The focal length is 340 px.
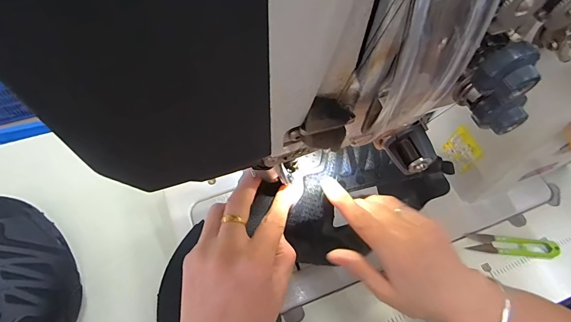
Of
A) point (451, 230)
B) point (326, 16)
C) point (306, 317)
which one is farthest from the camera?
point (451, 230)

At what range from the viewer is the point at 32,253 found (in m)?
0.387

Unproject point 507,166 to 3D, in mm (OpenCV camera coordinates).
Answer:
(266, 6, 398)

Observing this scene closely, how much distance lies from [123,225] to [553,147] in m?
0.617

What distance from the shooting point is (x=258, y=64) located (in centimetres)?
11.7

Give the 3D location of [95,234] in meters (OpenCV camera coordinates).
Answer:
(-0.261, 0.101, 0.471)

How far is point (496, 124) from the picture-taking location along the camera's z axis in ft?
0.492

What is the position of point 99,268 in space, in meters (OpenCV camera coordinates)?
(-0.244, 0.142, 0.450)

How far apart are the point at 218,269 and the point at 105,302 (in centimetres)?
29.0

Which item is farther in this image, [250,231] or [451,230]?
[451,230]

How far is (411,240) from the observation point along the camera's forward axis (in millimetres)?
261

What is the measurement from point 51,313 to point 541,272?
2.114ft

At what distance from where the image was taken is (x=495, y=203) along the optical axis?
48.8cm

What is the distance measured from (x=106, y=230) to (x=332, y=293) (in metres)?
0.319

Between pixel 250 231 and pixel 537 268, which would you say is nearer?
pixel 250 231

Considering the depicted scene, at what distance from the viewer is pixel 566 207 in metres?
0.484

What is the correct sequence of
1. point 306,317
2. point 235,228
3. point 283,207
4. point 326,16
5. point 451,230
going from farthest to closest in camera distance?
point 451,230 → point 306,317 → point 283,207 → point 235,228 → point 326,16

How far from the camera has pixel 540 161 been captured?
0.487 m

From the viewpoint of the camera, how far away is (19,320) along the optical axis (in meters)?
0.341

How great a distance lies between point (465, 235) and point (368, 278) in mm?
265

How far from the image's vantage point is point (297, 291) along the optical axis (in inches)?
16.69

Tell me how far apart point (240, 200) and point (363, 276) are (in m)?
0.118

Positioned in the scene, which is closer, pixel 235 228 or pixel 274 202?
pixel 235 228
